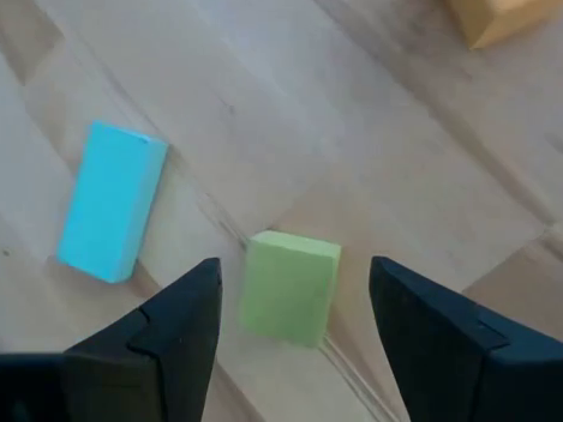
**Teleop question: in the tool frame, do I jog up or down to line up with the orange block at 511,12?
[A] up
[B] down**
A

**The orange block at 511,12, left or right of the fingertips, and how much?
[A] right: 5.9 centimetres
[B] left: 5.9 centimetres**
A

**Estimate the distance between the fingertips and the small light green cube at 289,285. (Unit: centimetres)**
2.0 centimetres

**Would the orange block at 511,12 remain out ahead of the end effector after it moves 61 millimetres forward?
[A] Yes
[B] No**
B

